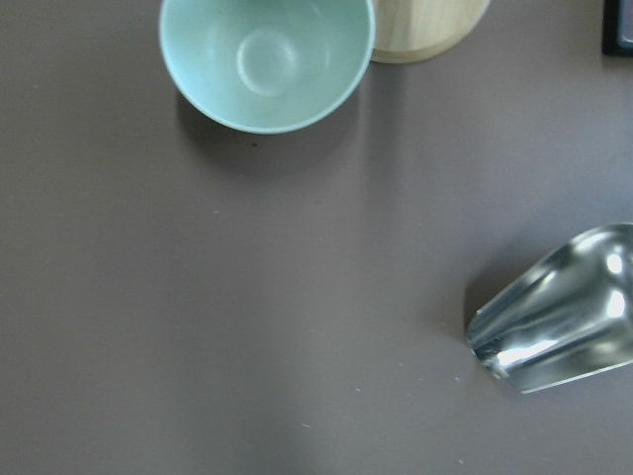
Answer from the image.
**quick q: the point at column 590, row 58 under 0.7m from the cam? Return a boolean.**
True

**Depth to the point at column 517, row 321, please. Roughly is fine.**
0.32m from the camera.

**does the camera sit more than 0.16m from the point at column 473, row 20
Return a boolean.**
True

**How far is the point at column 62, row 137 from me, looking through this camera? Roughly is fine.**
The depth is 0.34m.

**From the camera, how far is the point at column 133, row 153? Roughly is fine.**
Looks like 0.34m.

